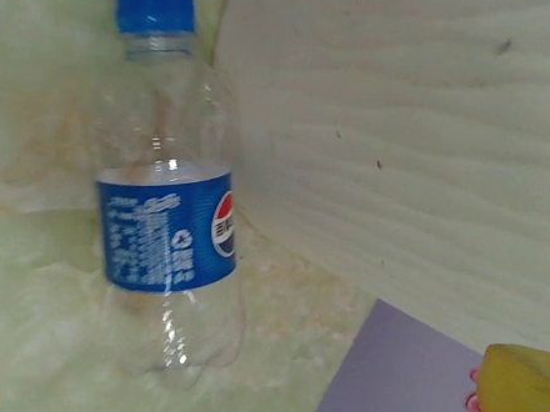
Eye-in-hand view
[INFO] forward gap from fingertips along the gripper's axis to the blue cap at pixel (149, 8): 12 centimeters.
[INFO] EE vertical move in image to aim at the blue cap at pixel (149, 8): Up.
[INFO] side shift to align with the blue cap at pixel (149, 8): 3 centimeters to the left.
